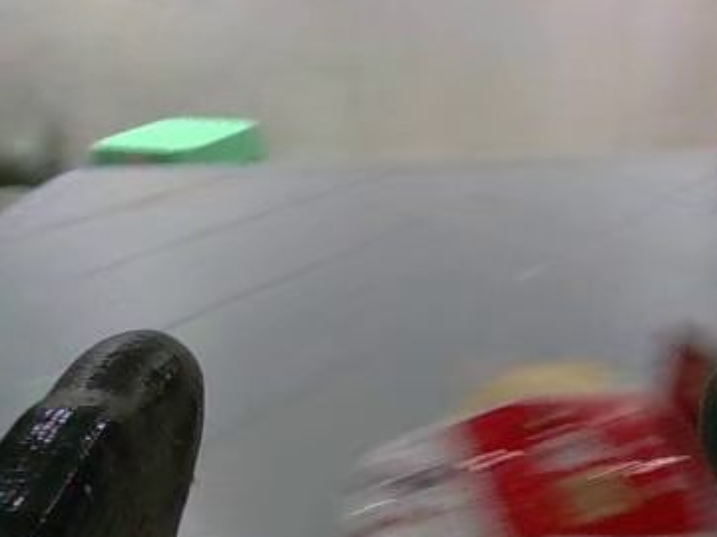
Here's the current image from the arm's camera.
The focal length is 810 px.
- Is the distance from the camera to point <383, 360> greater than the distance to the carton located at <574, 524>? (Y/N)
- Y.
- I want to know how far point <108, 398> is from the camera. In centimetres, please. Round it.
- Somewhere near 8 centimetres.
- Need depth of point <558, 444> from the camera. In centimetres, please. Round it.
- Somewhere near 28 centimetres.
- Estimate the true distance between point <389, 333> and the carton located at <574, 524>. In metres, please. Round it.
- Best guess: 0.19 metres.
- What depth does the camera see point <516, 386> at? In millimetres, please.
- 335 millimetres or so.
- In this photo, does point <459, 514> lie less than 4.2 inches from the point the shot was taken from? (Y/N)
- N.
